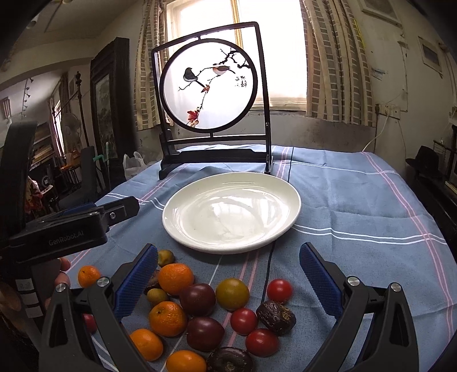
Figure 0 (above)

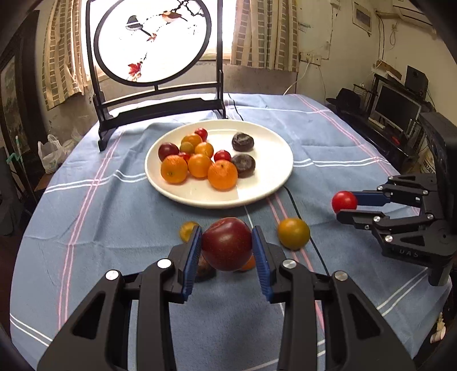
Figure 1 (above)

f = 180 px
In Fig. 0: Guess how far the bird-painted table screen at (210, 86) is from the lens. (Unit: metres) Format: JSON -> {"result_m": 0.433}
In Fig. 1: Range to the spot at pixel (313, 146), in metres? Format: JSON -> {"result_m": 0.383}
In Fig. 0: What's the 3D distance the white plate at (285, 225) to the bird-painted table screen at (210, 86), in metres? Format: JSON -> {"result_m": 0.425}
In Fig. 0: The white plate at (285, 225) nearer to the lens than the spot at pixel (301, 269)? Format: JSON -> {"result": false}
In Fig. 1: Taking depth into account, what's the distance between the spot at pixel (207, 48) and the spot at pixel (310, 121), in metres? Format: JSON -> {"result_m": 0.855}
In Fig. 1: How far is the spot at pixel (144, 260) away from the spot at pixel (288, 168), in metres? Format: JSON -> {"result_m": 0.238}
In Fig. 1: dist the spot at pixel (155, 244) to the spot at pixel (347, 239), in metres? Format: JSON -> {"result_m": 0.262}
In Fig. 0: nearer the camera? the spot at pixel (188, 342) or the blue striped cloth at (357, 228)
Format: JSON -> {"result": "spot at pixel (188, 342)"}
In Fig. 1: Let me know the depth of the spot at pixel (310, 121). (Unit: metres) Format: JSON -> {"result_m": 0.481}
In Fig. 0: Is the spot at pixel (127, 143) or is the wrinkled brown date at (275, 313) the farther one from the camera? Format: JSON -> {"result": "spot at pixel (127, 143)"}
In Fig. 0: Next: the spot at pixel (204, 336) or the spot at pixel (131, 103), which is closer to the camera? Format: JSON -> {"result": "spot at pixel (204, 336)"}
